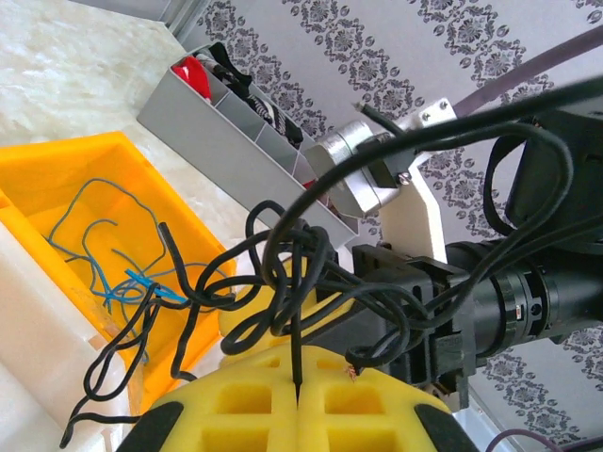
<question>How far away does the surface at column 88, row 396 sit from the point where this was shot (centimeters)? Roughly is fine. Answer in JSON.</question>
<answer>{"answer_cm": 19}</answer>
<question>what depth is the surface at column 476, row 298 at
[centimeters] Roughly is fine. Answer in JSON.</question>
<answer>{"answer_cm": 17}</answer>
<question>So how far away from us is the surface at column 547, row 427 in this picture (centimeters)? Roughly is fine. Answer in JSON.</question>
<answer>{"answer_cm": 64}</answer>
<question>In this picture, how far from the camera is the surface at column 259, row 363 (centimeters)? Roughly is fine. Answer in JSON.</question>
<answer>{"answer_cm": 8}</answer>
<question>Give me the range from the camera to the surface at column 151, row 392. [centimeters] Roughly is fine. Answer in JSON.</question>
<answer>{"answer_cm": 23}</answer>
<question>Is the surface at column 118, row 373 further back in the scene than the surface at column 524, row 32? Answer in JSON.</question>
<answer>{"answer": false}</answer>
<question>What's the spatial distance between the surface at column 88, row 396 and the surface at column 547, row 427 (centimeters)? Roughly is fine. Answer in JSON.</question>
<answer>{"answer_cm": 75}</answer>
